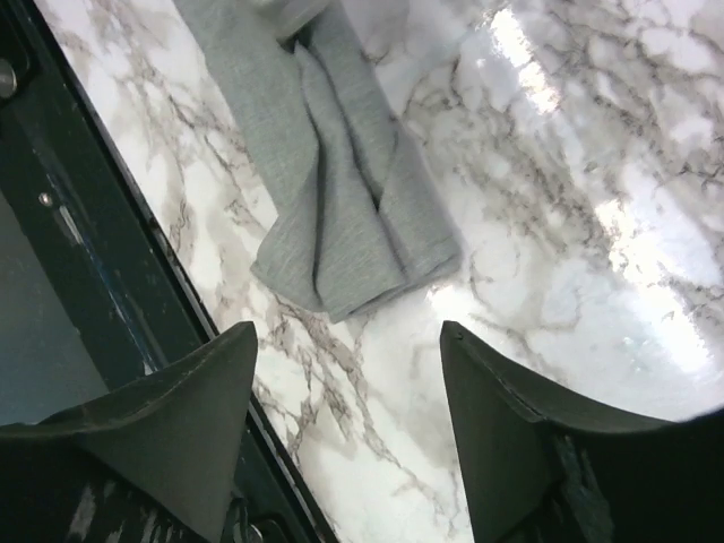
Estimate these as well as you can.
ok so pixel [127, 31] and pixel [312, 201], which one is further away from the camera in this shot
As for pixel [127, 31] and pixel [312, 201], the farther away is pixel [127, 31].
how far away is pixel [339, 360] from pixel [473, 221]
The estimated distance from pixel [339, 360] to pixel [473, 221] is 13.1 cm.
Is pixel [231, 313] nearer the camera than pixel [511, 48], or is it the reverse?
Of pixel [231, 313] and pixel [511, 48], the shallower in depth is pixel [511, 48].
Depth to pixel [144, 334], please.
The range from the camera to pixel [144, 334] is 37.2 cm.
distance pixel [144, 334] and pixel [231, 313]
A straight line from pixel [144, 334] to pixel [231, 313] would be 9.5 cm long.
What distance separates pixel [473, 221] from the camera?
The distance from the camera to pixel [473, 221] is 25.8 cm.
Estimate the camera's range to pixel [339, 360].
As far as I can tell, pixel [339, 360] is 30.9 cm from the camera.
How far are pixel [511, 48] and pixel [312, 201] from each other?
Straight-line distance, pixel [511, 48] to pixel [312, 201]: 13.9 cm.
